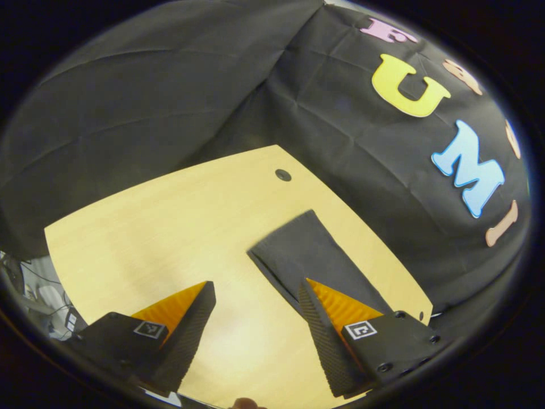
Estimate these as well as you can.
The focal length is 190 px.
**Please tell me the depth of the point at x=323, y=218 as seen from the camera.**
The point at x=323, y=218 has a depth from the camera of 60.0 cm.

**From the camera, how far is the point at x=301, y=240?**
The camera's distance to the point at x=301, y=240 comes out to 49.4 cm.

**Range to the point at x=381, y=264?**
From the viewpoint of this photo, the point at x=381, y=264 is 58.8 cm away.

**Determine whether the point at x=279, y=219 is located at a distance greater than 70 cm from the camera. (yes/no)**
no

**For the point at x=246, y=218 and the point at x=117, y=215, how much farther from the camera is the first?**
The point at x=246, y=218 is more remote from the camera than the point at x=117, y=215 by 16.3 cm.

**Depth reading at the point at x=239, y=237?**
The camera's distance to the point at x=239, y=237 comes out to 41.9 cm.

